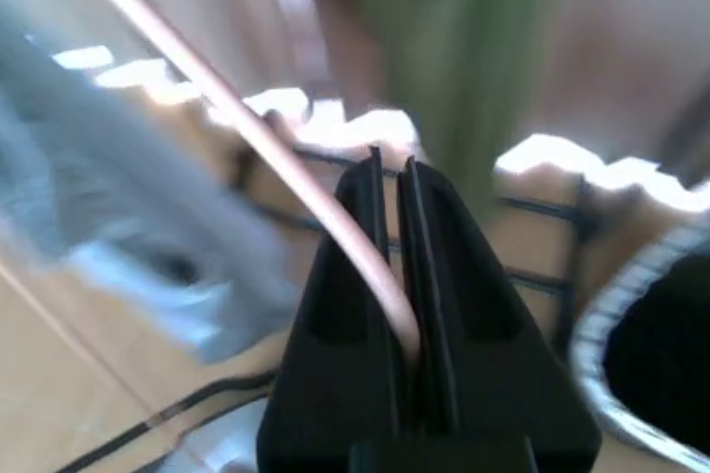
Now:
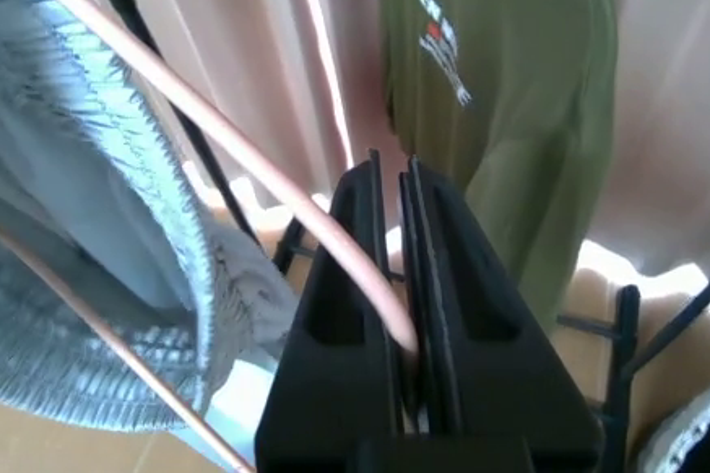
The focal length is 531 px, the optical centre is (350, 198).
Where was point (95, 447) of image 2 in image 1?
[72, 344]
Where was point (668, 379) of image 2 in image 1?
[617, 258]
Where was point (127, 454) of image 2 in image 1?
[104, 349]
